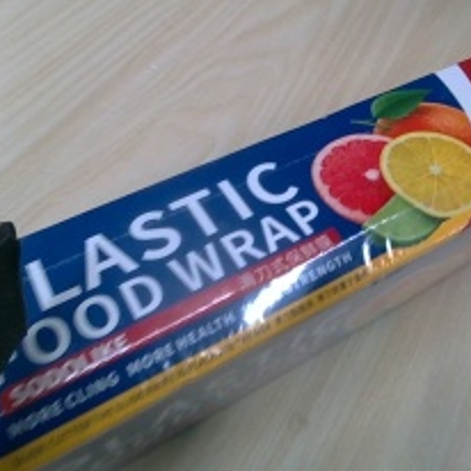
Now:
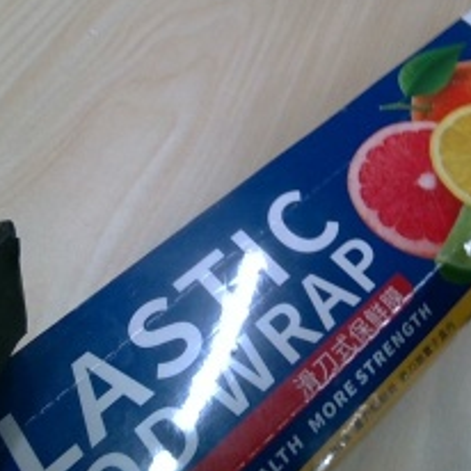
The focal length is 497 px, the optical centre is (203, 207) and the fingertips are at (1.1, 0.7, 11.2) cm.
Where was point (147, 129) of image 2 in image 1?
[191, 147]
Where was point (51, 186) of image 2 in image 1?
[106, 183]
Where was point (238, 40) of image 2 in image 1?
[272, 85]
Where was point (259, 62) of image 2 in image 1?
[288, 105]
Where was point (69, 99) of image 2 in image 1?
[128, 117]
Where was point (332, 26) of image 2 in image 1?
[352, 82]
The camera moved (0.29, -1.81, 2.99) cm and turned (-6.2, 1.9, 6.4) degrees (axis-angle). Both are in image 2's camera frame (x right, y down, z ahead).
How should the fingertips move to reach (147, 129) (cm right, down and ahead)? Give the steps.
In image 1: (191, 147)
Lens distortion: small
With the camera's turn undone = (191, 147) rotated by (6.2, -1.9, -6.4) degrees = (164, 94)
Parallax in y = 94 - 129 = -35 px
Pixels from centre = 94 - 207 = -113 px
Depth = (focal length * move down - pixels from centre * move ahead) / parallax = (497 * (-1.81) - (-113) * 2.99) / (-35) = (-899.57 - (-337.87)) / (-35) = -561.7 / (-35) = 16.0 cm
Right of the camera = (x - centre x) * depth / focal length = (147 - 203) * 16.0 / 497 = -1.8 cm
Down from the camera = (y - centre y) * depth / focal length = (129 - 207) * 16.0 / 497 = -2.5 cm
Offset = (right, down, depth) - fingertips = (-1.8, -2.5, 16.0) - (1.1, 0.7, 11.2) = (-2.9, -3.2, 4.8) cm
Would closing now pinch that exact spot? no
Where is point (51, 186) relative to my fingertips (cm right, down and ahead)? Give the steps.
In image 1: (106, 183)
Lens distortion: small
With the camera's turn undone = (106, 183) rotated by (6.2, -1.9, -6.4) degrees = (83, 140)
Parallax in y = 140 - 186 = -46 px
Pixels from centre = 140 - 207 = -67 px
Depth = (focal length * move down - pixels from centre * move ahead) / parallax = (497 * (-1.81) - (-67) * 2.99) / (-46) = (-899.57 - (-200.33)) / (-46) = -699.24 / (-46) = 15.2 cm
Right of the camera = (x - centre x) * depth / focal length = (51 - 203) * 15.2 / 497 = -4.6 cm
Down from the camera = (y - centre y) * depth / focal length = (186 - 207) * 15.2 / 497 = -0.6 cm
Offset = (right, down, depth) - fingertips = (-4.6, -0.6, 15.2) - (1.1, 0.7, 11.2) = (-5.7, -1.3, 4.0) cm
Would closing now pinch that exact spot? no
